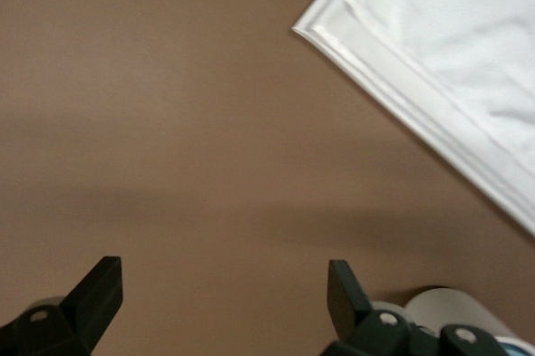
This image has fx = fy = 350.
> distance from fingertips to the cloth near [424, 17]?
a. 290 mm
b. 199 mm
a
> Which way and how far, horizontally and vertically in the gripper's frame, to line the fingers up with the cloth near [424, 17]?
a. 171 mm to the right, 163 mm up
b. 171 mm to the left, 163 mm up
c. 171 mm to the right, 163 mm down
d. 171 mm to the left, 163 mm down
a
